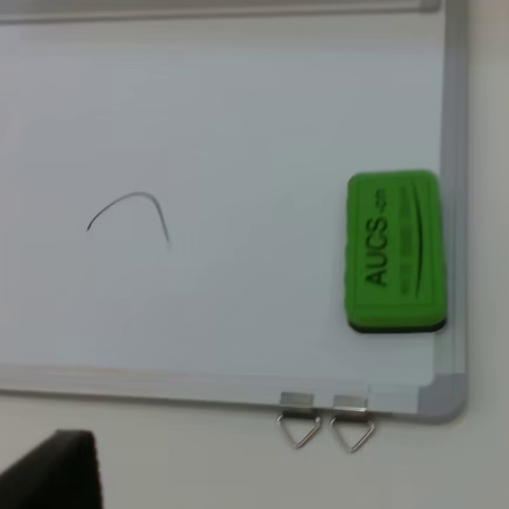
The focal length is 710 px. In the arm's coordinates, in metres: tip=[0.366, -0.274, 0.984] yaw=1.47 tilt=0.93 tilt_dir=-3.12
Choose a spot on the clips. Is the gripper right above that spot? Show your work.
Clips: pixel (351, 403)
Going straight down, the gripper lands: below the picture
Error right in the picture ≈ -0.017 m
Error up in the picture ≈ 0.105 m
Picture right, in the arm's axes = (cos(yaw), sin(yaw)) = (cos(1.47), sin(1.47)) = (0.101, 0.995)
Picture up, in the arm's axes = (-sin(yaw), cos(yaw)) = (-0.995, 0.101)
Move = error right × picture right + error up × picture up = -0.017 × (0.101, 0.995) + 0.105 × (-0.995, 0.101) = (-0.106, -0.006) m
Target = tip + move = (0.366, -0.274) + (-0.106, -0.006) = (0.260, -0.280) m
Distance to move = √((-0.106)² + (-0.006)²) = 0.106 m
Lined up (within 0.02 m)? 0.106 ≥ 0.02, so no
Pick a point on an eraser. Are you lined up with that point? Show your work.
Eraser: pixel (396, 249)
Going straight down, the gripper lands: below the picture
Error right in the picture ≈ 0.015 m
Error up in the picture ≈ 0.199 m
Picture right, in the arm's axes = (cos(yaw), sin(yaw)) = (cos(1.47), sin(1.47)) = (0.101, 0.995)
Picture up, in the arm's axes = (-sin(yaw), cos(yaw)) = (-0.995, 0.101)
Move = error right × picture right + error up × picture up = 0.015 × (0.101, 0.995) + 0.199 × (-0.995, 0.101) = (-0.196, 0.035) m
Target = tip + move = (0.366, -0.274) + (-0.196, 0.035) = (0.170, -0.239) m
Distance to move = √((-0.196)² + 0.035²) = 0.199 m
Lined up (within 0.02 m)? 0.199 ≥ 0.02, so no
